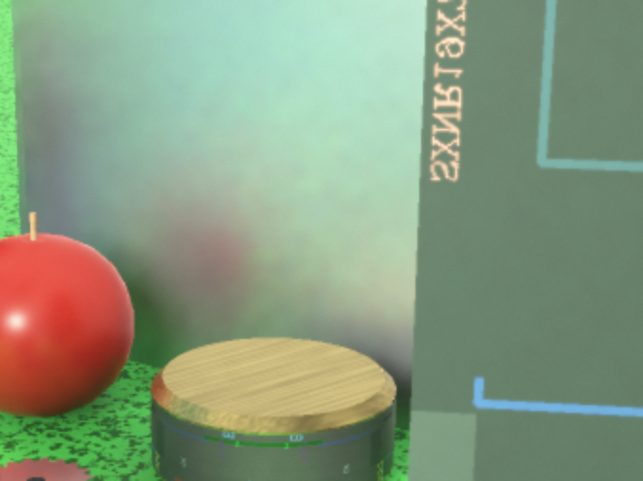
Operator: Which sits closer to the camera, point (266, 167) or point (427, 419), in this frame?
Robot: point (427, 419)
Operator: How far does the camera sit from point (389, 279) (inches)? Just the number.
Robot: 22.4
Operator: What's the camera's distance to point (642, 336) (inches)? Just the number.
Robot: 10.6
